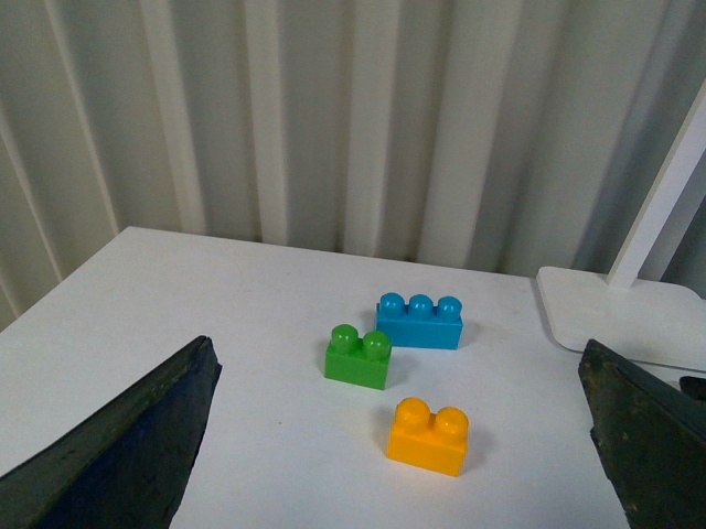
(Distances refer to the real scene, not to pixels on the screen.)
Now find how far the spot at (x=684, y=453) is from the spot at (x=269, y=56). A rough figure will do.

~601 mm.

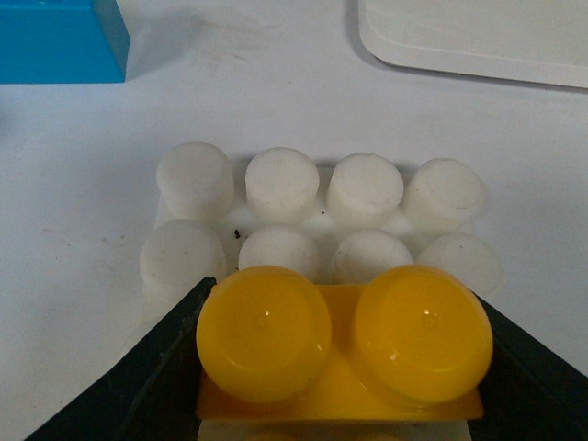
Now find how far the spot at (x=565, y=333) is from the spot at (x=218, y=289). A rough figure will do.

~141 mm.

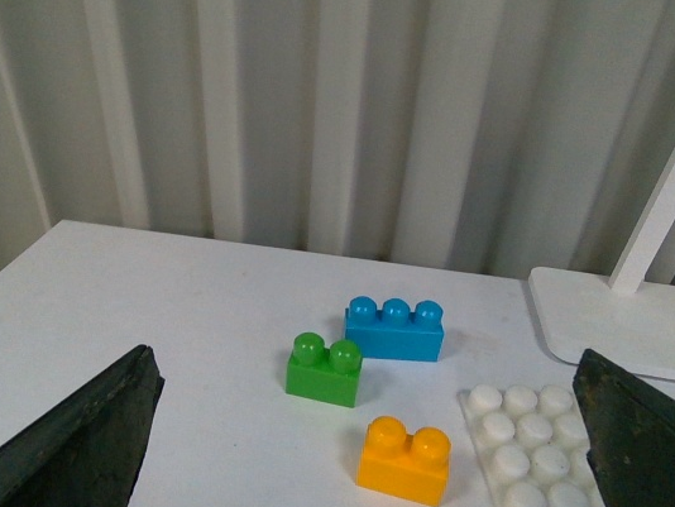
Now find how far the spot at (x=66, y=86) is from the spot at (x=579, y=182). A rough figure will do.

~665 mm.

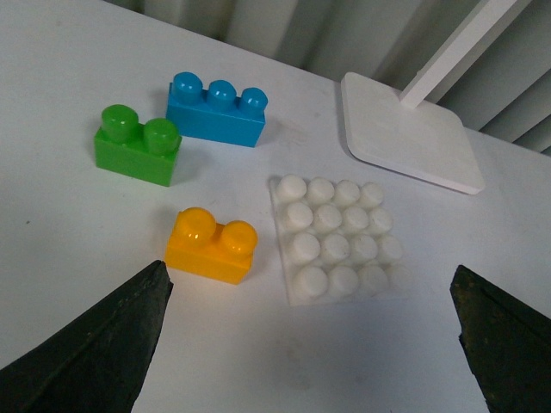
Now find how far the spot at (x=27, y=183) is from the spot at (x=40, y=81). A rough figure will do.

~119 mm.

